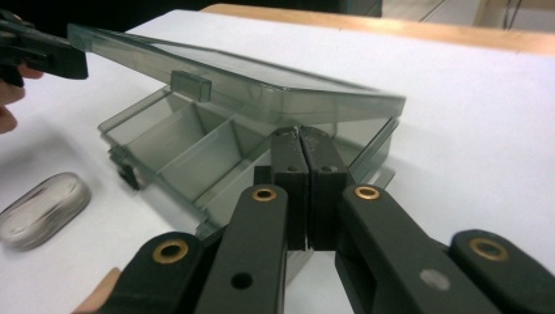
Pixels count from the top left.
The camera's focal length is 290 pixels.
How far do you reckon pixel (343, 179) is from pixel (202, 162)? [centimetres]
roughly 14.8 cm
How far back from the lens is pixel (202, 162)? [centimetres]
Pixel (202, 162) sits about 20.4 cm away.
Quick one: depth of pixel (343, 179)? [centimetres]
7.4 cm or so.
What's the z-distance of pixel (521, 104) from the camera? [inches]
9.1 in.
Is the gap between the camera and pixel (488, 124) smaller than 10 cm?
No
